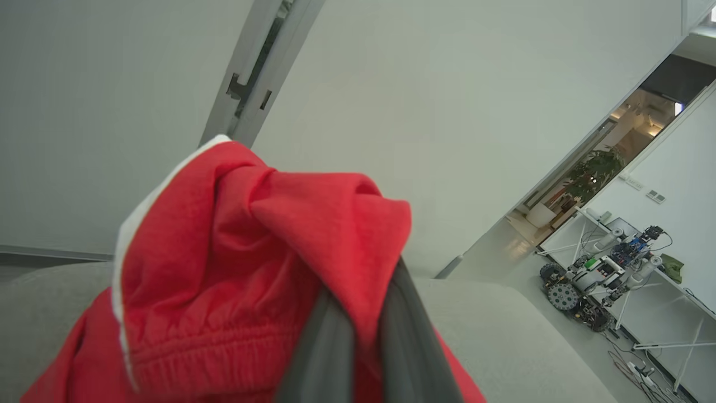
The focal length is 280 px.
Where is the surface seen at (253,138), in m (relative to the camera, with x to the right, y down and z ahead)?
(-0.189, -0.113, 0.498)

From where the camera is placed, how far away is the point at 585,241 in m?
2.930

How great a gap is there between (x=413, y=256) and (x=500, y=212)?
1.282 ft

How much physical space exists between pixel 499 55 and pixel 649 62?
65.8 cm

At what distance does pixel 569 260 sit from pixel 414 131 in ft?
10.907

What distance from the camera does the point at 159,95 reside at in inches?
15.58

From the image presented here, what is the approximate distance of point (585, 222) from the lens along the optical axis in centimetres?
298.1

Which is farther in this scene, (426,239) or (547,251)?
(547,251)

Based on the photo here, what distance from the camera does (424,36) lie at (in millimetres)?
490

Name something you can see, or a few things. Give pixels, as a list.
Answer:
- clothing (235, 252)

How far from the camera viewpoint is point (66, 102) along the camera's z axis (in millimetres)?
354

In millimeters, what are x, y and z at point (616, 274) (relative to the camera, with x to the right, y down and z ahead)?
(2356, 671, 2395)

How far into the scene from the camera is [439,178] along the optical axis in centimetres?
77.7

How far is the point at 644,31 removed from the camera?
69.2 centimetres

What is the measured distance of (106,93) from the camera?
36.7 centimetres

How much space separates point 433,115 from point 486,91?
0.472ft

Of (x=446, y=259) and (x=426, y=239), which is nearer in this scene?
(x=426, y=239)

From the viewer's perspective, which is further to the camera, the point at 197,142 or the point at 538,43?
the point at 538,43
